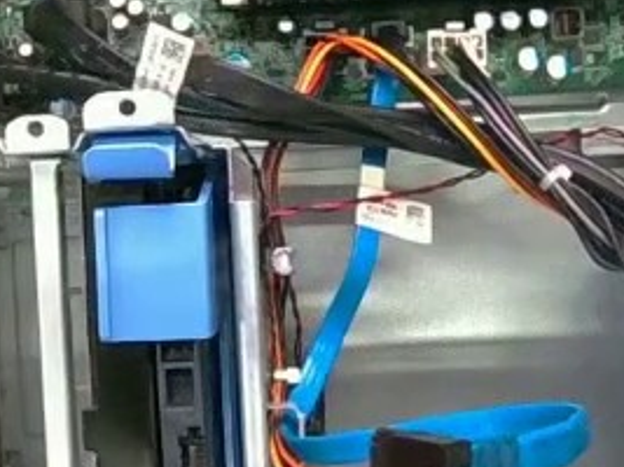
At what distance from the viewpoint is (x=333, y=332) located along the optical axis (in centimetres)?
26.8

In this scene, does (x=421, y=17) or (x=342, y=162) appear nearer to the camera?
(x=421, y=17)

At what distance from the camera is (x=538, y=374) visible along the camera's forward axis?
1.107 ft

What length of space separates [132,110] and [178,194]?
2.0cm

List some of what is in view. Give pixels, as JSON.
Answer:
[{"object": "blue data cable", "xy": [456, 449]}]

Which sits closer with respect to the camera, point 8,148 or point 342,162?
point 8,148

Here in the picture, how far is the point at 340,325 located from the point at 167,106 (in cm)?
11.2

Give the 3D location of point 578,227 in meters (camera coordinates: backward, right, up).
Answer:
(-0.262, 0.074, 0.002)

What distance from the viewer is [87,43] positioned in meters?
0.255

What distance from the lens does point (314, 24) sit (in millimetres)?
312

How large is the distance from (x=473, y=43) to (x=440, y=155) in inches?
1.81

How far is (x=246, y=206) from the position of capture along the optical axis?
187mm

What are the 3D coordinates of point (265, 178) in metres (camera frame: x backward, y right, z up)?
(-0.262, -0.013, 0.016)

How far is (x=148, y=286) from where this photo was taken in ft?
0.579

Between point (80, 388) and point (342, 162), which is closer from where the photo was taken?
point (80, 388)

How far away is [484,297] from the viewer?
337 millimetres

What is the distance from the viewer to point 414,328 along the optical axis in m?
0.337
